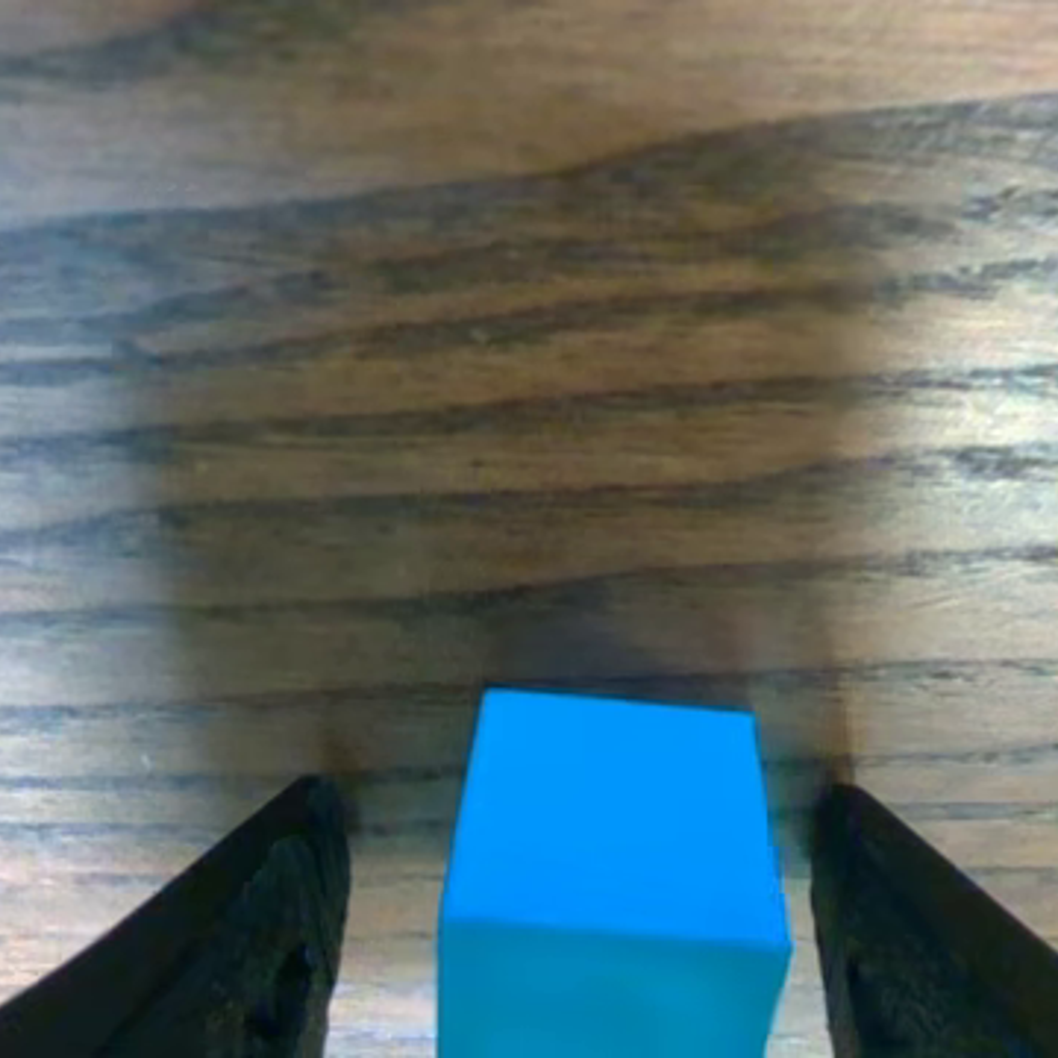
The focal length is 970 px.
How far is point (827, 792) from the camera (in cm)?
9.4
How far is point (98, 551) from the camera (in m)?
0.084
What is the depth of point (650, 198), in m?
0.069
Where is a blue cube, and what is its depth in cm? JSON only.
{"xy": [615, 941], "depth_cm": 6.8}
